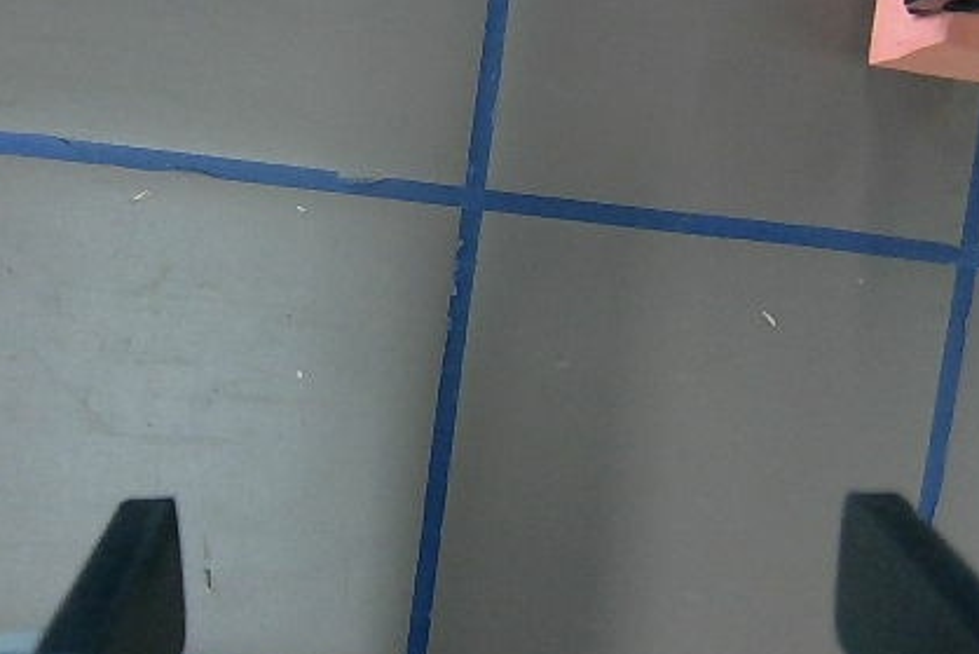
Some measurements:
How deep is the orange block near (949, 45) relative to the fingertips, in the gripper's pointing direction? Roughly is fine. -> 32 cm
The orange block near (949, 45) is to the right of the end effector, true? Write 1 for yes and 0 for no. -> 1
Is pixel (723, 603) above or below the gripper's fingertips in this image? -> below
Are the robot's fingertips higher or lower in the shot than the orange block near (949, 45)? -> lower
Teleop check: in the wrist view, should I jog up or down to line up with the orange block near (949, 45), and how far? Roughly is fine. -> 6 cm up
